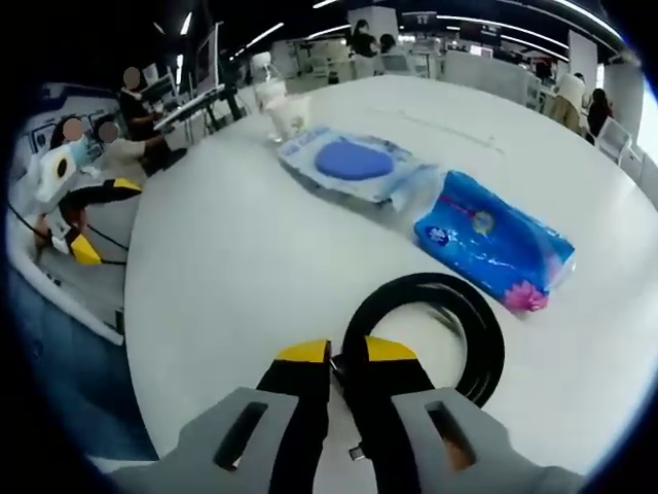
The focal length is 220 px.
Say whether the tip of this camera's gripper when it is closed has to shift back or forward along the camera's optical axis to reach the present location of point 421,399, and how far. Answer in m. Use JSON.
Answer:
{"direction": "back", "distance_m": 0.072}

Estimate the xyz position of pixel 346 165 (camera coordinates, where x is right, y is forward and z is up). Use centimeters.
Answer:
(0.6, 24.4, 8.8)

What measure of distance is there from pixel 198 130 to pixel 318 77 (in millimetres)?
4099

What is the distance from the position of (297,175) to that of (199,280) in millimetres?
175

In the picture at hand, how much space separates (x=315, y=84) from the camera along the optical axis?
3829 millimetres

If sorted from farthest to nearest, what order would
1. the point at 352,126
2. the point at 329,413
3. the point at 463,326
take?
the point at 352,126
the point at 463,326
the point at 329,413

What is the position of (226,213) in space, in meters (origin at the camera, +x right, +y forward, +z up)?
(-0.143, 0.244, 0.033)

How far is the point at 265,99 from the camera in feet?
0.97

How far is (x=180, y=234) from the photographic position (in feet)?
0.78

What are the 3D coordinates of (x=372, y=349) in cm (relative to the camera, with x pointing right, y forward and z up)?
(1.4, 9.1, -5.1)

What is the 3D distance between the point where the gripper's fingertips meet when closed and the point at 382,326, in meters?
0.02

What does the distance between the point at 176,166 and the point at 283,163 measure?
42.8cm

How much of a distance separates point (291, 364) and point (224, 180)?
1.045 feet

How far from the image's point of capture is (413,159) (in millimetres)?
245

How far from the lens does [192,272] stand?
188 mm

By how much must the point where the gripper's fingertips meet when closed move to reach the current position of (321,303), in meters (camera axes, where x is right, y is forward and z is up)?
(-0.026, 0.022, 0.011)

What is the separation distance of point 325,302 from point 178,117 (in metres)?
0.72

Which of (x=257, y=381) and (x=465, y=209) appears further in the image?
(x=465, y=209)

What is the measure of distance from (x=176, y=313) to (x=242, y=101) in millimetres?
2193

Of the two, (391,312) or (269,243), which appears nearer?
(391,312)

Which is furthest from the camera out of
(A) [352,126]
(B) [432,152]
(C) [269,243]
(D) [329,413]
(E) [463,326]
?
(A) [352,126]

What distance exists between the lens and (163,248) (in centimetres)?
22.5

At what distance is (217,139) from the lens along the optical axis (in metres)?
0.51

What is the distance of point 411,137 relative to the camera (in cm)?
30.4

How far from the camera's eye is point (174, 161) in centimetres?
48.0

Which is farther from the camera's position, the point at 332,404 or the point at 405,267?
the point at 405,267

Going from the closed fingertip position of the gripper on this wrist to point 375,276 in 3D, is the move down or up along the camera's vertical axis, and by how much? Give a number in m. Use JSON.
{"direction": "up", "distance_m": 0.029}
